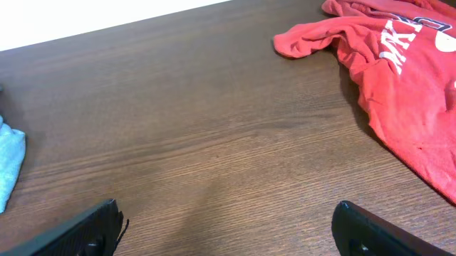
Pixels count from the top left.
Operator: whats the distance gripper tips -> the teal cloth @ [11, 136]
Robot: 351 millimeters
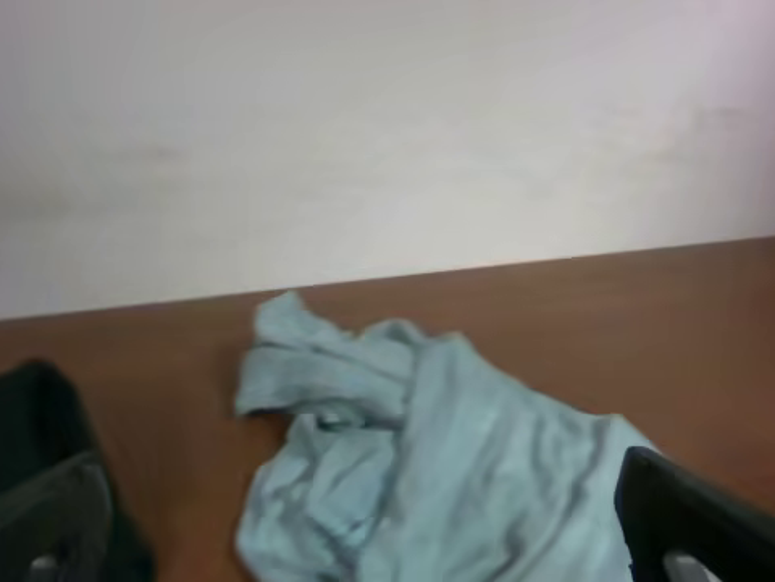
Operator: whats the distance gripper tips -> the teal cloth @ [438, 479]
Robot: 237 millimeters
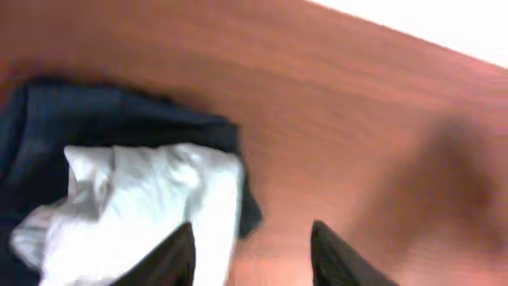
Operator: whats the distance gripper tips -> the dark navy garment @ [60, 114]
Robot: 285 millimeters
